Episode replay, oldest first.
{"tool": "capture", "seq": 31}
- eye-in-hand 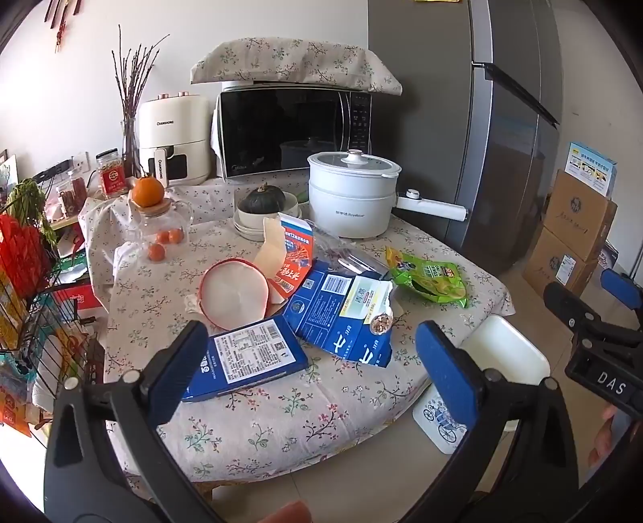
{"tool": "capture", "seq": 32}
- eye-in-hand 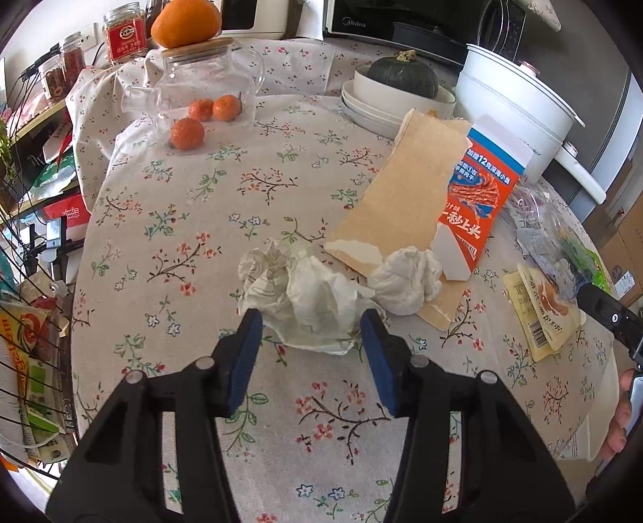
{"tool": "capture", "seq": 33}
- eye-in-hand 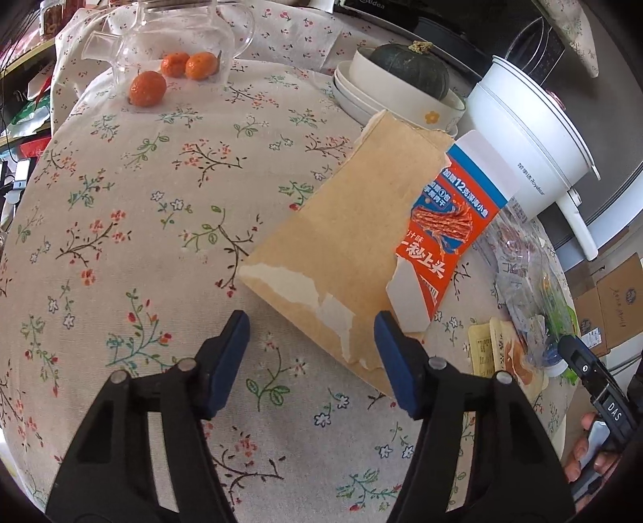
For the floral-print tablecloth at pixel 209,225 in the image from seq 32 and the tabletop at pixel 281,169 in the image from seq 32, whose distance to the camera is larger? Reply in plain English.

Of the floral-print tablecloth at pixel 209,225 in the image from seq 32 and the tabletop at pixel 281,169 in the image from seq 32, the one sitting further away is the tabletop.

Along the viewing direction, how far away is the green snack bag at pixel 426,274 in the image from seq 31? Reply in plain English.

Looking through the camera, the green snack bag at pixel 426,274 in the image from seq 31 is about 47.3 centimetres away.

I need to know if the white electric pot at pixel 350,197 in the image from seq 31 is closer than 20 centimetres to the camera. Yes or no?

No

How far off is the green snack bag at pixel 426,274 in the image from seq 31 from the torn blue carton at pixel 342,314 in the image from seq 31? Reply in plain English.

In the real scene, the torn blue carton at pixel 342,314 in the image from seq 31 and the green snack bag at pixel 426,274 in the image from seq 31 are separated by 23.4 centimetres, point to point.

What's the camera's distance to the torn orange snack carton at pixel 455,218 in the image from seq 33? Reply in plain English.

Measured from the camera, the torn orange snack carton at pixel 455,218 in the image from seq 33 is 17.2 centimetres away.

